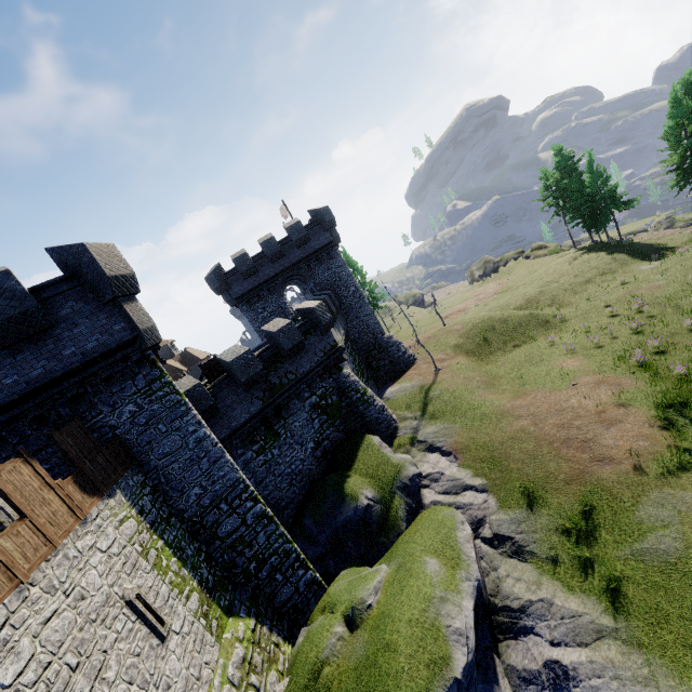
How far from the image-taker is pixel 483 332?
98.1 ft

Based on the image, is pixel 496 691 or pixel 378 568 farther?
pixel 378 568

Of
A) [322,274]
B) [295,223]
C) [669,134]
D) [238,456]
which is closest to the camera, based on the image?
[238,456]

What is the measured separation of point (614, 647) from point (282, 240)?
1128 inches

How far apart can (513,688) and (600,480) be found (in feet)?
24.1

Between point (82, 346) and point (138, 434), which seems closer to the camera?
point (82, 346)

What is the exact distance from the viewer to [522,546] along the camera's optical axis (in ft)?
42.9

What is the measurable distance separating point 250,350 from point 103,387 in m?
7.64

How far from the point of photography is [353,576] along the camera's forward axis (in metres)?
14.3

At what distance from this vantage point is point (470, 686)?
8992 millimetres

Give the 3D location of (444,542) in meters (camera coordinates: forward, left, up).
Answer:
(13.33, -3.81, -7.56)

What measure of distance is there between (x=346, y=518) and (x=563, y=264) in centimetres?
3758

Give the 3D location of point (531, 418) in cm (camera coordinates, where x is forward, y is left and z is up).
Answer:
(1770, -949, -373)

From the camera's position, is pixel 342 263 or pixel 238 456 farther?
pixel 342 263

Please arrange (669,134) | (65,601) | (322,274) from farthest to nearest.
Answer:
(669,134) → (322,274) → (65,601)

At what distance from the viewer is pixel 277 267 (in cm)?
2900

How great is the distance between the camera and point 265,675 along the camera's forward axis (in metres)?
10.6

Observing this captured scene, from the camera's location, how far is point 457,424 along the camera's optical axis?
20172 millimetres

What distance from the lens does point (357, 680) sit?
9.48 metres

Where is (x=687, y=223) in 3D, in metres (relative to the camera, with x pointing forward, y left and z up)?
(37.28, -36.76, 13.22)

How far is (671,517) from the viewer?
412 inches

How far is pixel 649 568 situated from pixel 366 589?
338 inches

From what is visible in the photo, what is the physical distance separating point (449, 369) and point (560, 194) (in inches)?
1539
